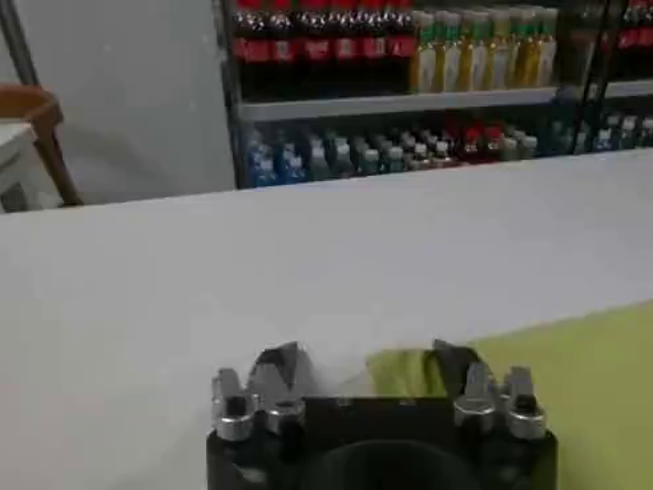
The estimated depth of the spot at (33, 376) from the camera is 0.225 meters.
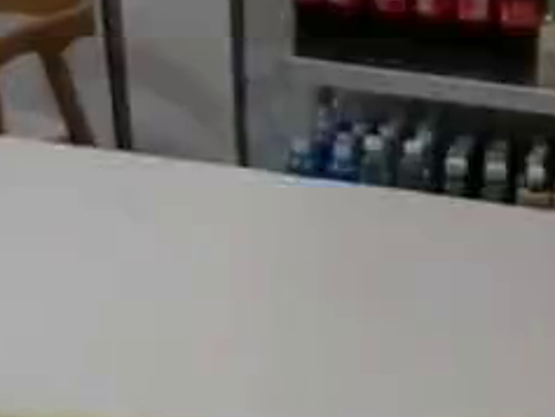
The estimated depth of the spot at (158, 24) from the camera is 2.169 meters.
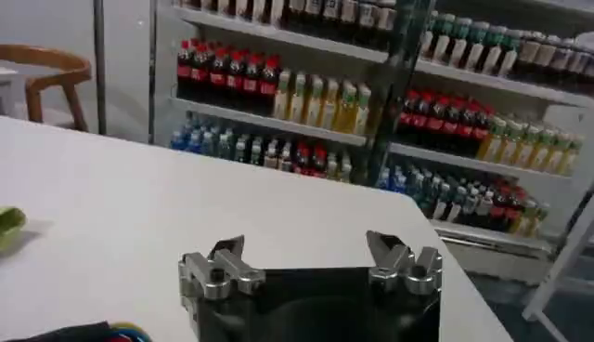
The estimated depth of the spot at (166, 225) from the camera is 0.423 meters.
